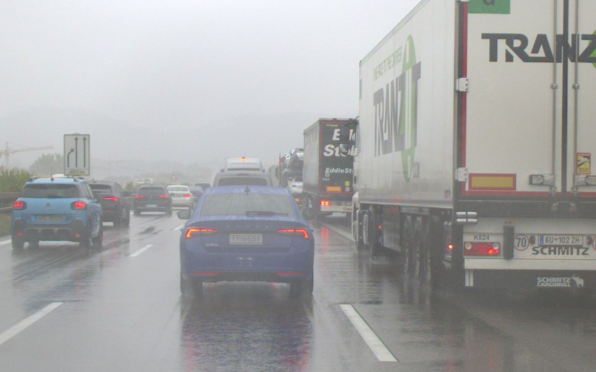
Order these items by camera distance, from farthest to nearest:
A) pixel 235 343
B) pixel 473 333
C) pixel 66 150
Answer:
pixel 66 150 > pixel 235 343 > pixel 473 333

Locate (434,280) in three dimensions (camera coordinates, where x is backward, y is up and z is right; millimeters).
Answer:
(-18159, -1091, 1593)

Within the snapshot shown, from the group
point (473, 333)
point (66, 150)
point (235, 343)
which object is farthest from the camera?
point (66, 150)

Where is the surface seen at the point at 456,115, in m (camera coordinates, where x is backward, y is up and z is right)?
(-18.12, 0.82, 1.84)

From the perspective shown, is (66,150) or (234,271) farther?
(66,150)

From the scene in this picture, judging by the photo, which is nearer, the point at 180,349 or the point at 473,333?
the point at 473,333

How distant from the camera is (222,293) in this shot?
19364mm

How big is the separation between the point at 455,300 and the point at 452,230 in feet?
2.70

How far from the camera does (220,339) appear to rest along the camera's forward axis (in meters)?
19.3

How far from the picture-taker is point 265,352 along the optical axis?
19.3m

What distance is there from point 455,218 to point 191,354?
12.3 feet

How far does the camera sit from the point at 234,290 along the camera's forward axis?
19.2 metres

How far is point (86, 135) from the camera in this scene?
7556cm

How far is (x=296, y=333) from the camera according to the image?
19331 mm

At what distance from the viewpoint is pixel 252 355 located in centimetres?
1938

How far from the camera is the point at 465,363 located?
708 inches

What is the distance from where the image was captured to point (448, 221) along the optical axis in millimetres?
20376

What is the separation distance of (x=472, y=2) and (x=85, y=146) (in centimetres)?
5880

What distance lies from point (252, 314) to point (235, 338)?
0.36 m

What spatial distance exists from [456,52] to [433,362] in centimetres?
358

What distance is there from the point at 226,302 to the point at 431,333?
274 centimetres

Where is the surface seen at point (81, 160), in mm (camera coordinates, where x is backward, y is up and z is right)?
(-75597, 1222, -10542)

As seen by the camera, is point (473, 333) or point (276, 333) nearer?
point (473, 333)
